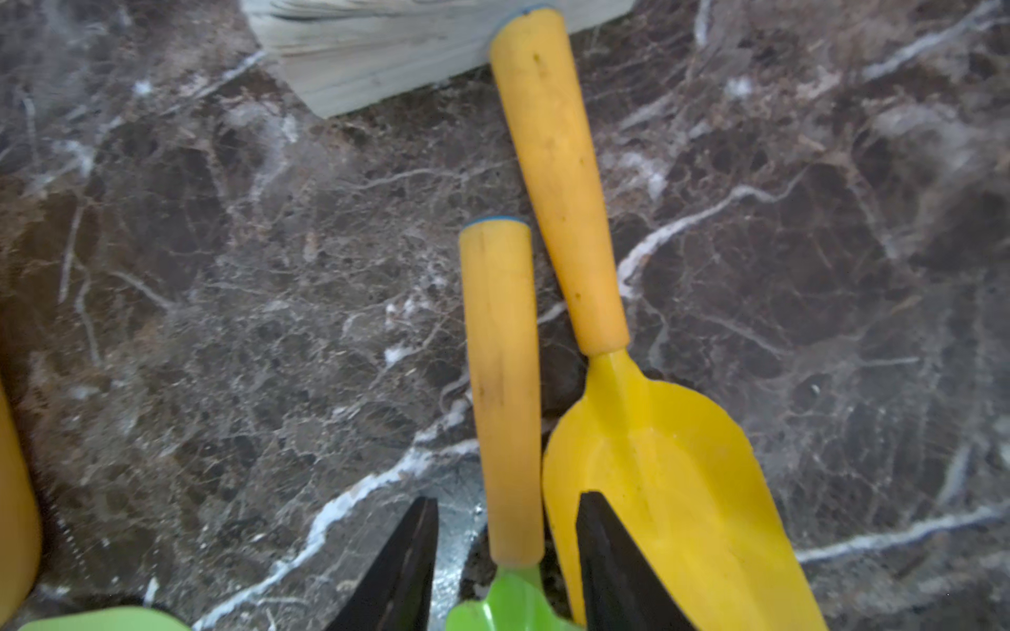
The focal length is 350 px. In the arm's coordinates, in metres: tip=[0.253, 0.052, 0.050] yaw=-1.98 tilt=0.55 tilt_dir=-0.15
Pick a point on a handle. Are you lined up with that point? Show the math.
Handle: at (531, 49)
Going straight down, the gripper lands at: (512, 487)
Gap right in the picture ≈ 0.008 m
Gap up in the picture ≈ 0.131 m
Picture right, in the arm's axes = (cos(yaw), sin(yaw)) = (cos(-1.98), sin(-1.98)) = (-0.398, -0.917)
Picture up, in the arm's axes = (-sin(yaw), cos(yaw)) = (0.917, -0.398)
Move = gap right × picture right + gap up × picture up = 0.008 × (-0.398, -0.917) + 0.131 × (0.917, -0.398) = (0.117, -0.059) m
Goal = tip + move = (0.253, 0.052) + (0.117, -0.059) = (0.370, -0.007) m
Distance to move = √(0.117² + (-0.059)²) = 0.131 m
Lined up (within 0.02 m)? 0.131 ≥ 0.02, so no
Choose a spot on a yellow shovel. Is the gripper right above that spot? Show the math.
Yellow shovel: at (647, 443)
Going straight down, the gripper lands at: (512, 487)
Gap right in the picture ≈ 0.045 m
Gap up in the picture ≈ 0.013 m
Picture right, in the arm's axes = (cos(yaw), sin(yaw)) = (cos(-1.98), sin(-1.98)) = (-0.398, -0.917)
Picture up, in the arm's axes = (-sin(yaw), cos(yaw)) = (0.917, -0.398)
Move = gap right × picture right + gap up × picture up = 0.045 × (-0.398, -0.917) + 0.013 × (0.917, -0.398) = (-0.006, -0.046) m
Goal = tip + move = (0.253, 0.052) + (-0.006, -0.046) = (0.247, 0.006) m
Distance to move = √((-0.006)² + (-0.046)²) = 0.046 m
Lined up (within 0.02 m)? 0.046 ≥ 0.02, so no
